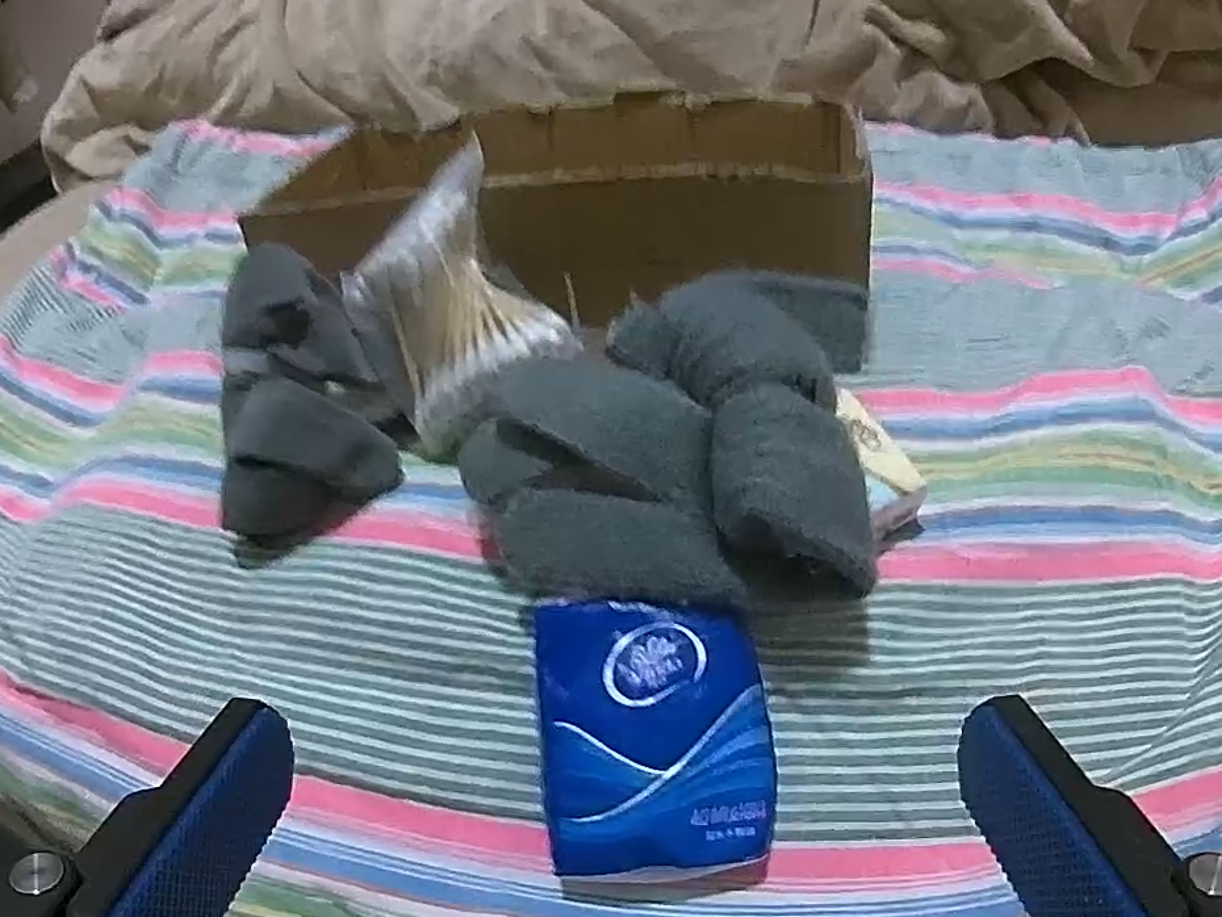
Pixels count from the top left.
the tissue pack depth value (inches) = 7.6
the tissue pack_width (inches) = 2.3
